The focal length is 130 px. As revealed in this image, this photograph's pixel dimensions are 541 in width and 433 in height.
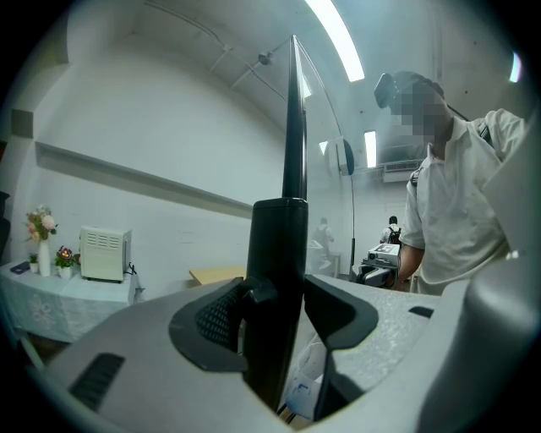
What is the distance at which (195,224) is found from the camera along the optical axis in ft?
3.71

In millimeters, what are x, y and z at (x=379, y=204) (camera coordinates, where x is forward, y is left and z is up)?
(3206, -3207, 311)

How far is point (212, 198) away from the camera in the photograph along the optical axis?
126.7cm

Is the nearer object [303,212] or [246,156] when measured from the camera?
[303,212]

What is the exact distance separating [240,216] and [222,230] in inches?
11.22

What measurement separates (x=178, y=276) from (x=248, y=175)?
1390 mm

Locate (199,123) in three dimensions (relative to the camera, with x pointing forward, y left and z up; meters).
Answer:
(1.073, 0.778, 0.959)

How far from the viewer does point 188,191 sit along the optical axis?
106.8cm

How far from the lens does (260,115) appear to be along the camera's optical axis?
179.4cm

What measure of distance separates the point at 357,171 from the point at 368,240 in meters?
2.17

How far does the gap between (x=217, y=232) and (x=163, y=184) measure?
70.5cm

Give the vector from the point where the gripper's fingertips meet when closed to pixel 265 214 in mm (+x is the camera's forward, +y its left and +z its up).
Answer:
(-14, 15, 54)

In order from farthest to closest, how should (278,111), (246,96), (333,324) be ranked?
(278,111), (246,96), (333,324)

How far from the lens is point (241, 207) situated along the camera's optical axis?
1559 millimetres

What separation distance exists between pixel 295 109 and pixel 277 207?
11.6 centimetres

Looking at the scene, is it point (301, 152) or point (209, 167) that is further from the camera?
point (209, 167)

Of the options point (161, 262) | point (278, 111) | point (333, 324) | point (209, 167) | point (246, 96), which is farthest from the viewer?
point (278, 111)

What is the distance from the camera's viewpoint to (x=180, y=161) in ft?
3.16

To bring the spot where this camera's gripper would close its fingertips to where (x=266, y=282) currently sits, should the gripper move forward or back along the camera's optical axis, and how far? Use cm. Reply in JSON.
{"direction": "back", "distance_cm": 2.2}

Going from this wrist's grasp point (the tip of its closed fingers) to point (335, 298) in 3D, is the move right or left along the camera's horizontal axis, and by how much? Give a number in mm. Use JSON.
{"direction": "right", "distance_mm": 32}

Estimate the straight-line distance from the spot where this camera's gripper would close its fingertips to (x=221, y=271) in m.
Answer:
1.29

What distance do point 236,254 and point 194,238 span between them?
1.790 feet

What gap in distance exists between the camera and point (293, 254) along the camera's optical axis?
0.302ft

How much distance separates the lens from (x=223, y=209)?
4.502 feet

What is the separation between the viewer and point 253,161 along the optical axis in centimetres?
167.3

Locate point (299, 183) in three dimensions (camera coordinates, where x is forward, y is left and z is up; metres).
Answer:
(0.109, -0.023, 0.027)

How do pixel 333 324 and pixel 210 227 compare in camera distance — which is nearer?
pixel 333 324
